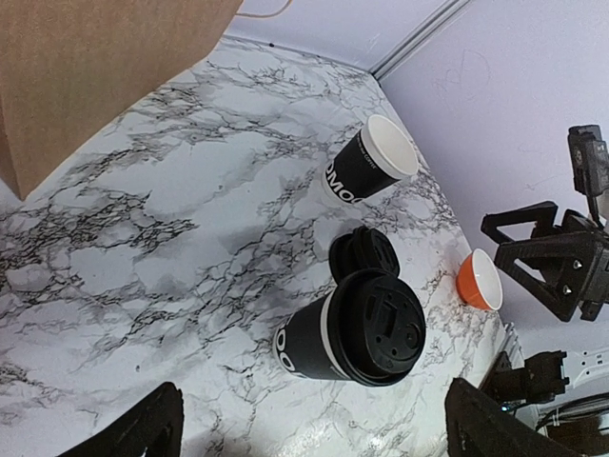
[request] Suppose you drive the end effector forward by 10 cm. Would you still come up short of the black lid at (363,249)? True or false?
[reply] true
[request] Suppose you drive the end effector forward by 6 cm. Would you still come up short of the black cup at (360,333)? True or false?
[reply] true
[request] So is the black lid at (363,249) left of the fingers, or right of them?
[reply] right
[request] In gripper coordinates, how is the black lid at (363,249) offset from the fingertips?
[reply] right: 6.0 cm, then down: 8.4 cm, then forward: 26.8 cm
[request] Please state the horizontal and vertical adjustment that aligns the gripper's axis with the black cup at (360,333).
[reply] right: 3.1 cm, then down: 5.2 cm
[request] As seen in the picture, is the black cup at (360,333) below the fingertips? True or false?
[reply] false
